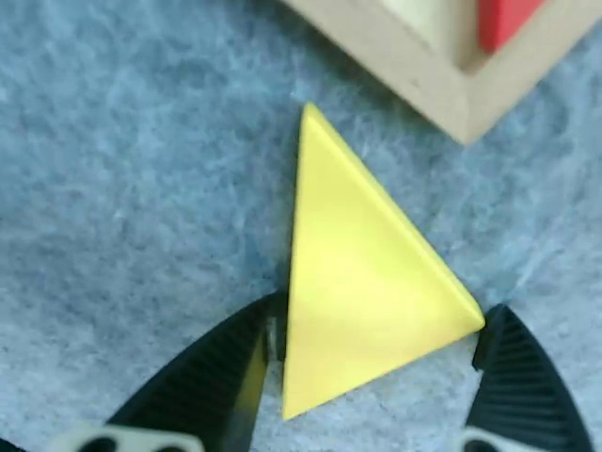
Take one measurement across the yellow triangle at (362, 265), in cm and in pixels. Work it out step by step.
Physical size ≈ 3.8 cm
Endpoints: (292, 261), (451, 271)
Apparent size = √((451 - 292)² + (271 - 261)²) = 159 px
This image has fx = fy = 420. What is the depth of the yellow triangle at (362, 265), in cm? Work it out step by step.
Distance from the camera = focal length × physical size / apparent size = 420 × 3.8 / 159 = 10.0 cm
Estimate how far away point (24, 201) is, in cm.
10.4
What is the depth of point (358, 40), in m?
0.072
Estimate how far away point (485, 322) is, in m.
0.107
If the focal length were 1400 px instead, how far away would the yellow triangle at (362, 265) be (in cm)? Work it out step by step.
Distance from the camera = focal length × physical size / apparent size = 1400 × 3.8 / 159 = 33.5 cm
